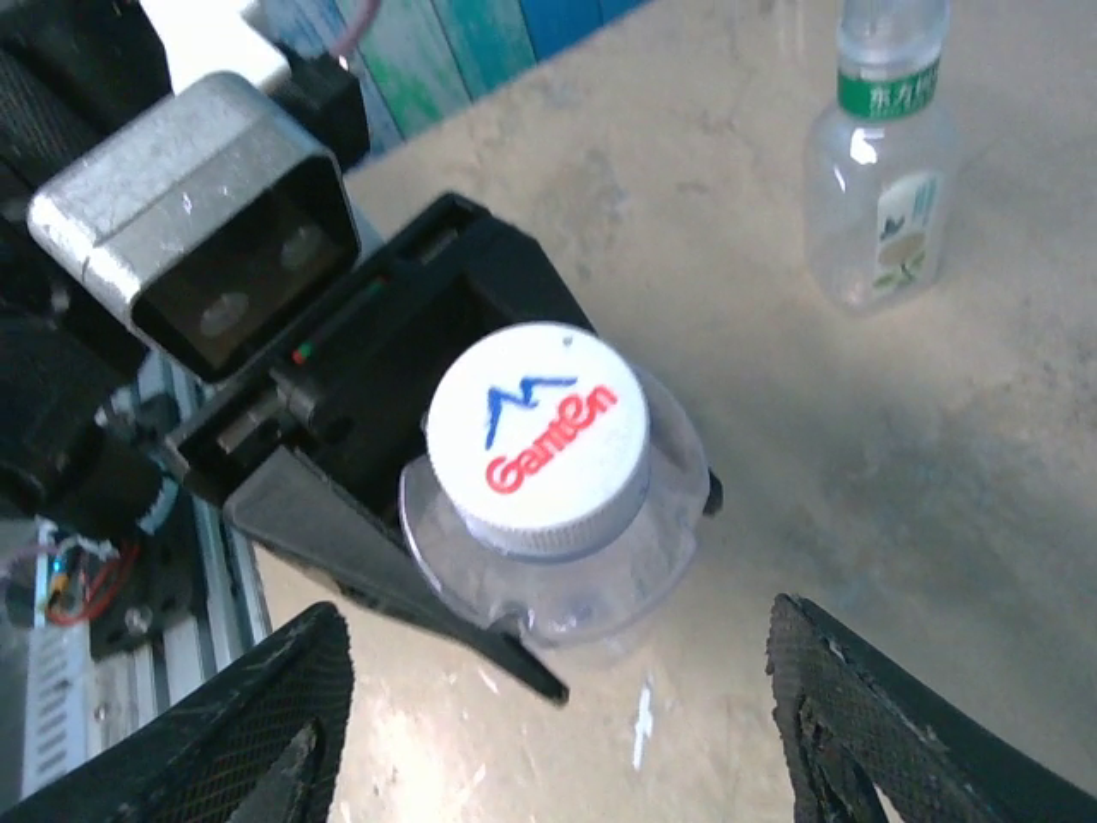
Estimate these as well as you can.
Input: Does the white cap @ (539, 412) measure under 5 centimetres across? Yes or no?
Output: yes
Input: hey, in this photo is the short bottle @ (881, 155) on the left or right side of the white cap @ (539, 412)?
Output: right
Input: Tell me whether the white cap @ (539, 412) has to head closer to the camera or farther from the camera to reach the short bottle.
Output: farther
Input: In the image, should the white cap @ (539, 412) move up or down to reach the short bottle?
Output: up
